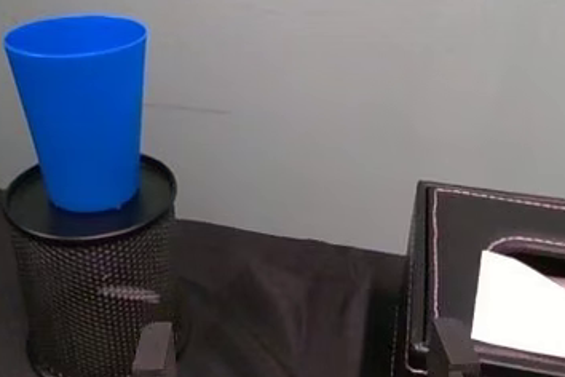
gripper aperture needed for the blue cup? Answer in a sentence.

The real-world width of the blue cup is close to 5.1 cm.

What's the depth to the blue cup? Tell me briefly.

The camera depth at the blue cup is 25.6 cm.

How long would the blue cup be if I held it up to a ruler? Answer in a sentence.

At full length, the blue cup measures close to 9.4 cm.

